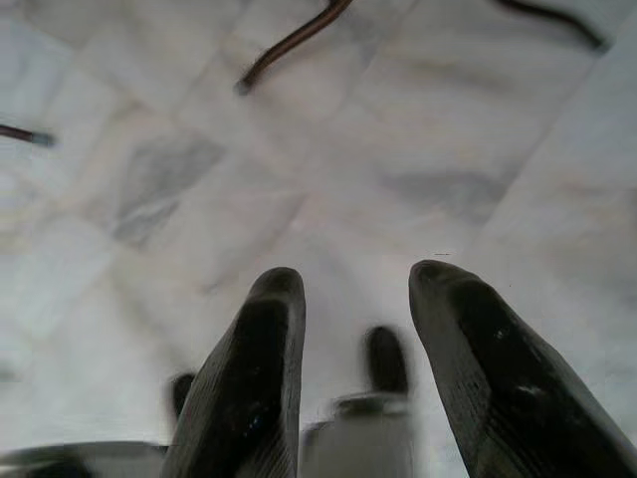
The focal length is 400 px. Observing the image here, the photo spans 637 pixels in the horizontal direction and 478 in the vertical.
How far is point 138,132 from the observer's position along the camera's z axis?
0.80 m

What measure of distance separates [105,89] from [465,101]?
72.9 cm

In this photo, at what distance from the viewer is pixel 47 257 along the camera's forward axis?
2.586ft

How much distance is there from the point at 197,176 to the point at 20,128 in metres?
0.42

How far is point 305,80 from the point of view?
2.576 feet

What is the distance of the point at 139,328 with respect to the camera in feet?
2.33

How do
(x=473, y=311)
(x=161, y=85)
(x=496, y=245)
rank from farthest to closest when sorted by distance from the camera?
(x=161, y=85), (x=496, y=245), (x=473, y=311)

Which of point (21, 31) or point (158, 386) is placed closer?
point (158, 386)

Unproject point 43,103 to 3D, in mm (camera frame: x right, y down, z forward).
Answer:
(-584, -283, 848)

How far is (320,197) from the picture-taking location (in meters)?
0.71

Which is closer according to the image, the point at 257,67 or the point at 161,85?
the point at 257,67

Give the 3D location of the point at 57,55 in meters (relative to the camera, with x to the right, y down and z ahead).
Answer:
(-0.565, -0.392, 0.866)

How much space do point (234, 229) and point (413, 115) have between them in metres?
0.40

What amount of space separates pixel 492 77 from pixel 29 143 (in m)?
0.95

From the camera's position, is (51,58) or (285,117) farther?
(51,58)

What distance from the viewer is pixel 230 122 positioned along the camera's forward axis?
0.78m

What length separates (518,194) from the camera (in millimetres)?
664

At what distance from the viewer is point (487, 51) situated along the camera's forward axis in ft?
2.61

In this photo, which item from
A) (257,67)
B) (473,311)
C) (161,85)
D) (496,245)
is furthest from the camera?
(161,85)

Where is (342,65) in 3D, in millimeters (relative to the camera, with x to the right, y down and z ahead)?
(47, -336, 788)

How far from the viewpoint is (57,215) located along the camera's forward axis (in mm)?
800

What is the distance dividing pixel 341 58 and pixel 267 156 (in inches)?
9.81
